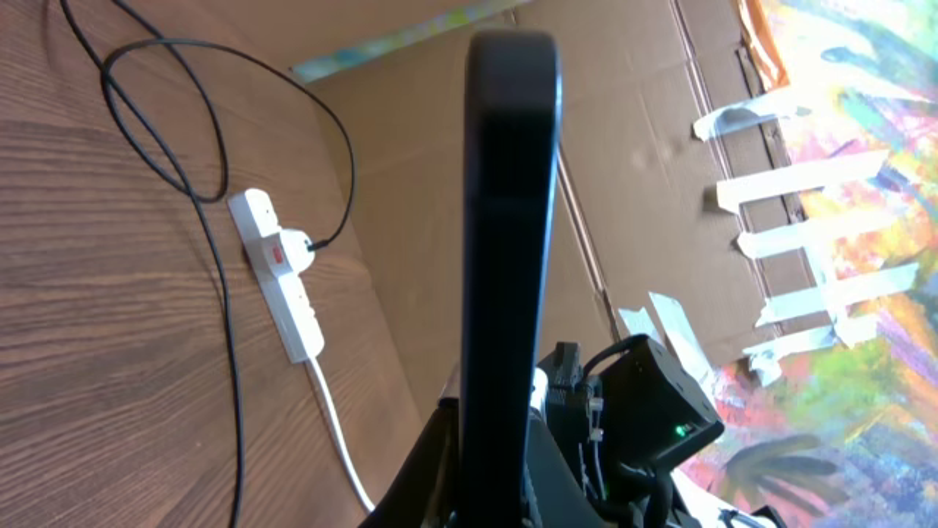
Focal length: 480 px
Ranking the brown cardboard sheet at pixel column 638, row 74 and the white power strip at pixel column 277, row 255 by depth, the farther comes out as the brown cardboard sheet.
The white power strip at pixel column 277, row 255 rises 5.3 cm from the table.
